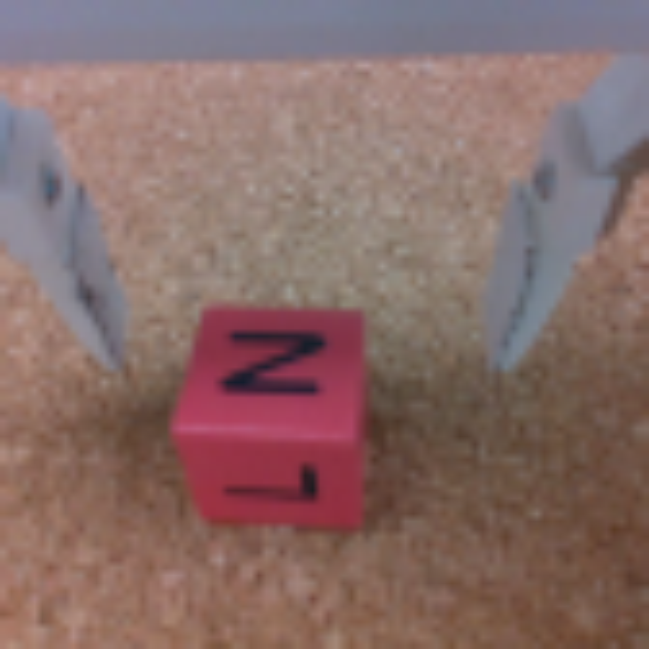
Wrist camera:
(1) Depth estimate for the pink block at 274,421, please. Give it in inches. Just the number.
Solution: 5.6
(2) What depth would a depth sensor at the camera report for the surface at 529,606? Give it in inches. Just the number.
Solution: 6.2
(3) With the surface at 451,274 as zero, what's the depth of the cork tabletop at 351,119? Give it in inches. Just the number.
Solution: 2.0
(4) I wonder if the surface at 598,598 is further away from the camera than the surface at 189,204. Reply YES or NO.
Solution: NO
